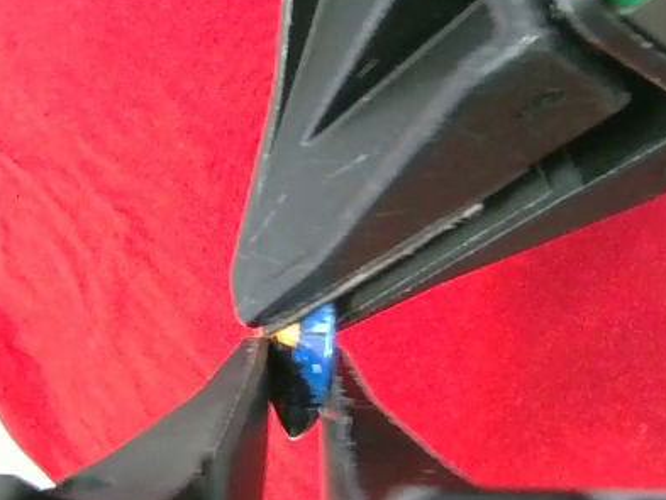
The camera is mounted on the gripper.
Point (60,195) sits 394 mm from the camera.
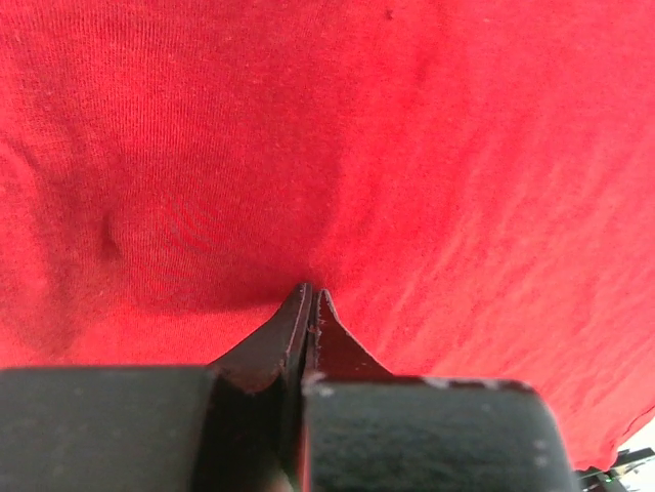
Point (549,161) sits 143 mm from the camera.
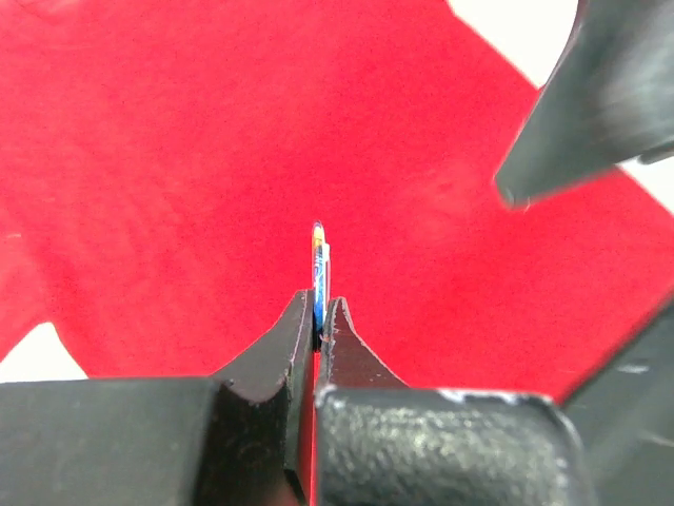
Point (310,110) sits 396 mm from the camera.
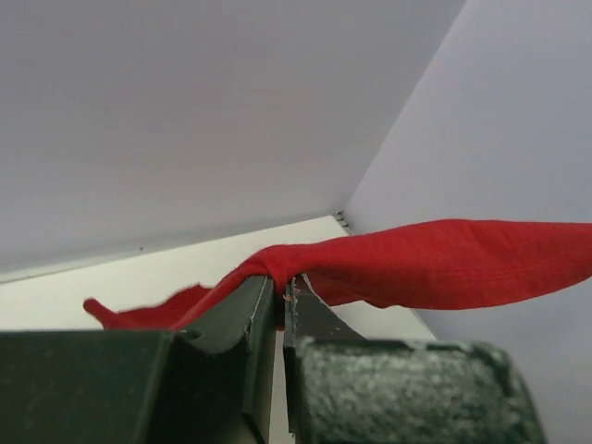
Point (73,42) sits 488 mm from the camera.
